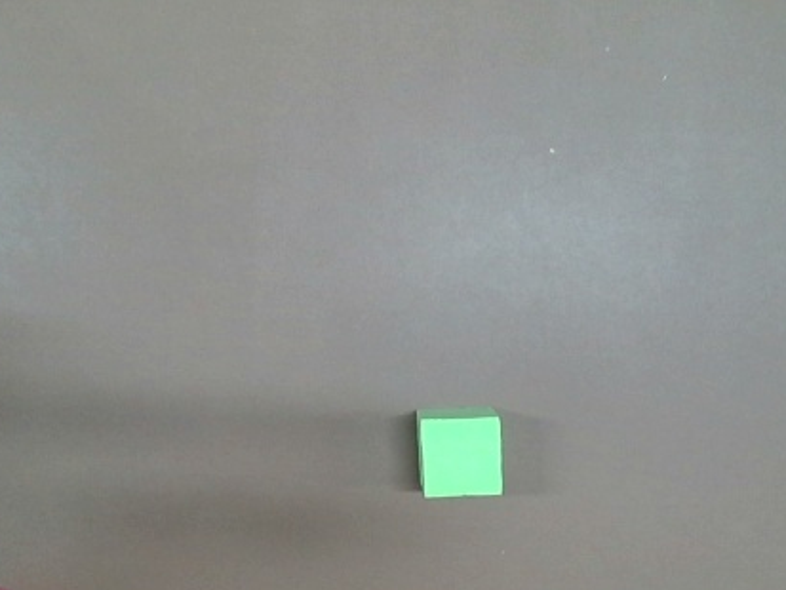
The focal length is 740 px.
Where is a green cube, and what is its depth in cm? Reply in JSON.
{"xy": [459, 440], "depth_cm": 54.6}
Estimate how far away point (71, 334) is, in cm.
59.9
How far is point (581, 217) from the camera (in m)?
0.58
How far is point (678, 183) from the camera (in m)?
0.58
